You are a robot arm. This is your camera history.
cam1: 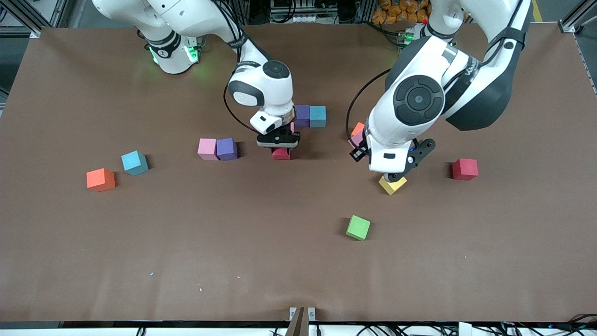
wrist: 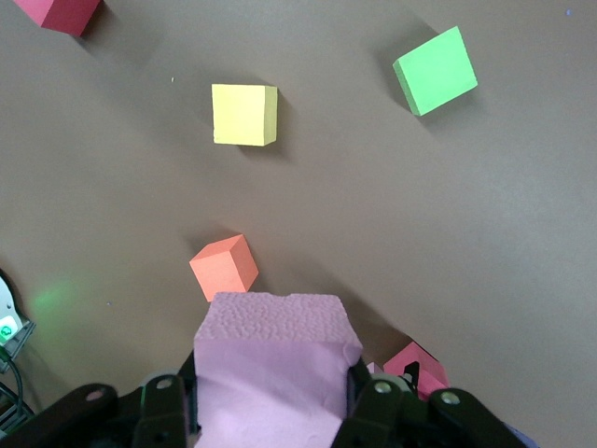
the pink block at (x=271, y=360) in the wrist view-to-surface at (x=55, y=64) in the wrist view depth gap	0.351 meters
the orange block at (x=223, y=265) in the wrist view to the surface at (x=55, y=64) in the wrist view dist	0.350 meters
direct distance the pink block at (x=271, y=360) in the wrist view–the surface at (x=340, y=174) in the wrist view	0.358 meters
